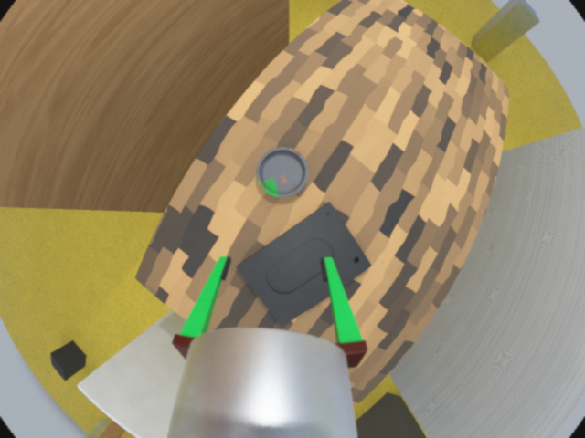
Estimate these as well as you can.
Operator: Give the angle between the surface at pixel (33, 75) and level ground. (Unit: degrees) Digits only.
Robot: 90
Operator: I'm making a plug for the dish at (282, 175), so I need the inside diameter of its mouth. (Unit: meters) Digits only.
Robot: 0.068
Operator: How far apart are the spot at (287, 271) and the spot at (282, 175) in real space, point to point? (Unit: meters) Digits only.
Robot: 0.145
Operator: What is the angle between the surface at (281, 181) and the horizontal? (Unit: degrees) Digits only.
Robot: 0
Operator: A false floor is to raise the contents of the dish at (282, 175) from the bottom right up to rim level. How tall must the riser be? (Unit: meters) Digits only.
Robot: 0.009
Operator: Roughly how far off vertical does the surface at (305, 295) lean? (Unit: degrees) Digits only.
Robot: 90
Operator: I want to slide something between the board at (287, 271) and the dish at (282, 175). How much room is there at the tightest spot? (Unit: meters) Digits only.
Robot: 0.037
